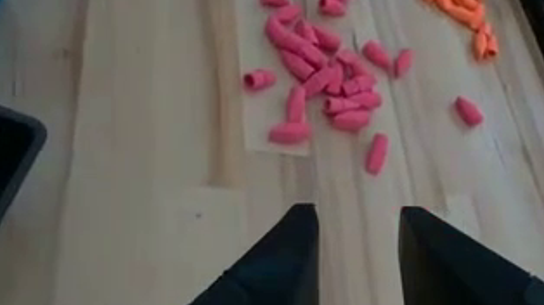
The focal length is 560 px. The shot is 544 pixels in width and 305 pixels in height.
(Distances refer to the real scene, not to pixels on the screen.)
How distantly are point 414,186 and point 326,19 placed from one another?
14.0 cm

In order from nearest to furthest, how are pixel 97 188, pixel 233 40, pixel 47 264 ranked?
pixel 47 264 → pixel 97 188 → pixel 233 40

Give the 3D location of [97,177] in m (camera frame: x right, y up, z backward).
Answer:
(-0.087, -0.012, -0.290)

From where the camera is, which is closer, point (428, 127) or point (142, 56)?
point (142, 56)

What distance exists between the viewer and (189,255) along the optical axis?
0.941 ft

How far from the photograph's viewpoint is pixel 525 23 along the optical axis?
1.687 ft

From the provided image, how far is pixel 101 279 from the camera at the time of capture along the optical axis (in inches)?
10.49

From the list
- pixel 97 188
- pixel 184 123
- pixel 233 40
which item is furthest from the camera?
pixel 233 40

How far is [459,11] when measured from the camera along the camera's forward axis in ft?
1.544

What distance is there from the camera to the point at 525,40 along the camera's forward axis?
50.1cm

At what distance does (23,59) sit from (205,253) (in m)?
0.142

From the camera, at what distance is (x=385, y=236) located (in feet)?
1.104

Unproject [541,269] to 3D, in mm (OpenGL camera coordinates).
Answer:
(182, -79, -369)

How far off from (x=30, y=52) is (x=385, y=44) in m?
0.247

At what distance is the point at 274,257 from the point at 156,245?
211 mm

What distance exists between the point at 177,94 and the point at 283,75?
0.074 meters

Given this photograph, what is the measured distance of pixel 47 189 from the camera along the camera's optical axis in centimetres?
27.8

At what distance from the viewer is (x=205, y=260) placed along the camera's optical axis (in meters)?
0.288

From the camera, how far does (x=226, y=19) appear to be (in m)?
0.376

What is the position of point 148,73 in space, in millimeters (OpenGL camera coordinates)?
(-72, 46, -332)

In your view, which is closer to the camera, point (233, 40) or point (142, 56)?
point (142, 56)

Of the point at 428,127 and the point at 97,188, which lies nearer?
the point at 97,188

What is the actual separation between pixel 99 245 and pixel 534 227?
289 mm
